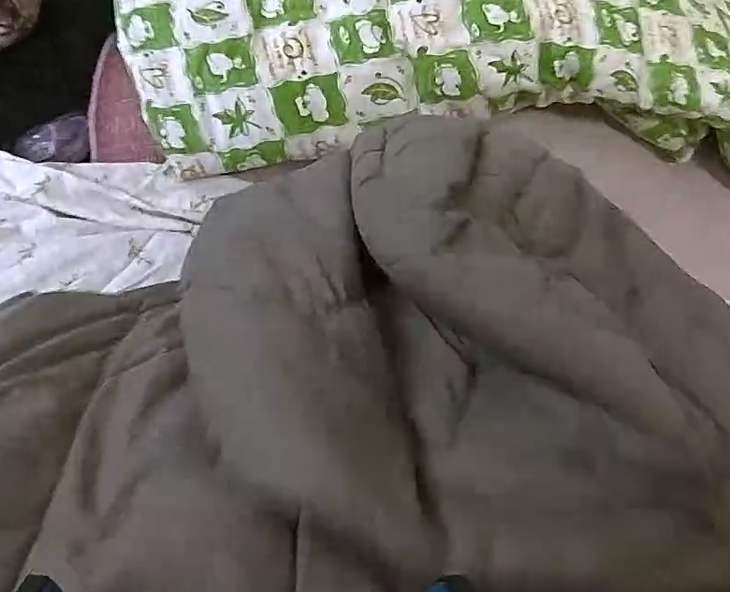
[request] Work out whether the grey-brown quilted puffer jacket at pixel (344, 414) or the surface at (309, 325) is the more distant one.
[reply] The surface at (309, 325)
[request] Is the surface at (683, 84) less than 200 millimeters from the camera? Answer yes or no.
[reply] No
[request] How far does the camera sit from the surface at (357, 358)?
[reply] About 164 millimeters
[request] Which sits further from the lens, the surface at (327, 242) or the surface at (576, 452)?
[reply] The surface at (327, 242)
[request] Tell me: the surface at (668, 222) or the surface at (543, 295), which is nearer the camera?
[reply] The surface at (543, 295)
[request] how far is the surface at (668, 222) from the surface at (357, 358) in real life
[reply] About 441 millimeters
